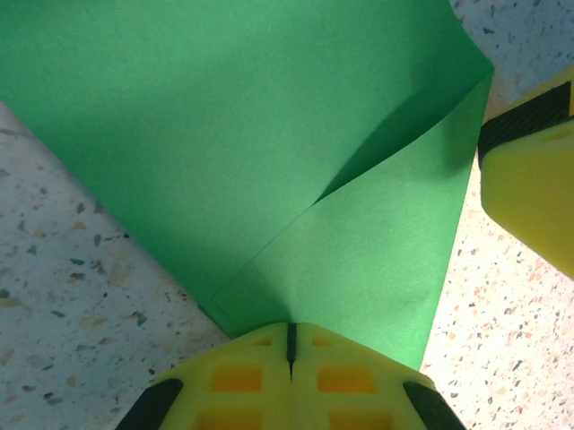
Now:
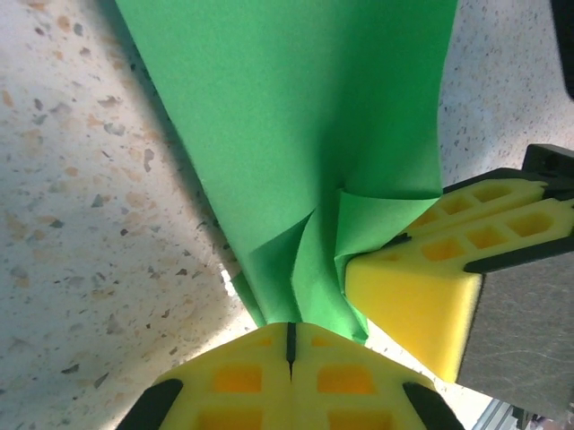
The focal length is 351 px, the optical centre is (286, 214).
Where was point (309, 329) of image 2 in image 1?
on the gripper
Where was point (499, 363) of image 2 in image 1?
out of view
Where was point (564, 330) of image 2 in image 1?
out of view
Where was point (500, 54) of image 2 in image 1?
out of view
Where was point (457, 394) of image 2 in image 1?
[553, 415]
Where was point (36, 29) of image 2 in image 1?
out of view
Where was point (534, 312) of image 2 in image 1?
out of view
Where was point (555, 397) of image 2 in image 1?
out of view
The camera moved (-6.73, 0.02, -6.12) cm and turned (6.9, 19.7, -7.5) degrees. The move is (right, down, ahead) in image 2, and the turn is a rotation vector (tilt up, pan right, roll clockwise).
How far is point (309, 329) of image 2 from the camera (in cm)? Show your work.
In image 1: it moves with the camera, so can't triangulate
Estimated depth ≈ 8.5 cm
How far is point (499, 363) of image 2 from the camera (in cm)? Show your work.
In image 1: out of view, so can't triangulate
Estimated depth ≈ 9.1 cm
